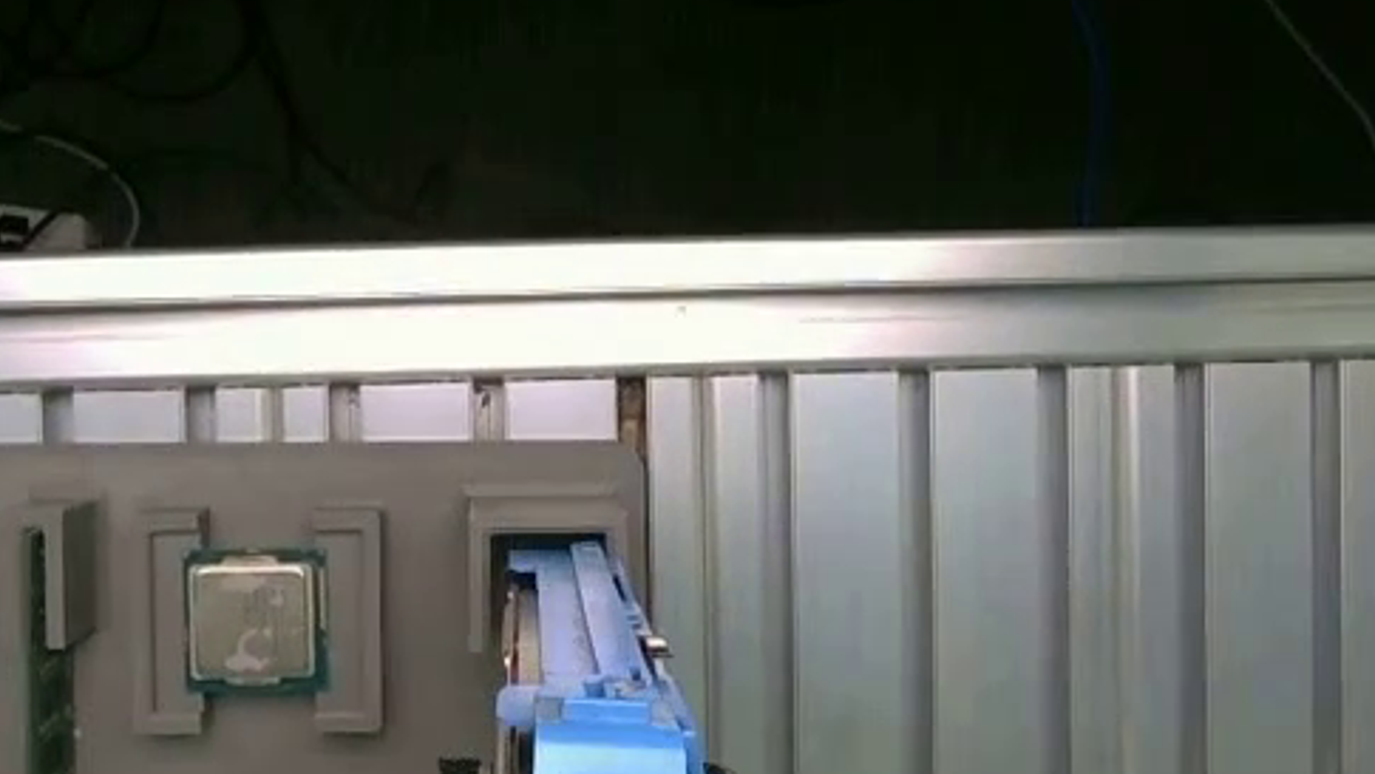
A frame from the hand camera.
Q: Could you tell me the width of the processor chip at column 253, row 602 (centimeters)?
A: 3.4
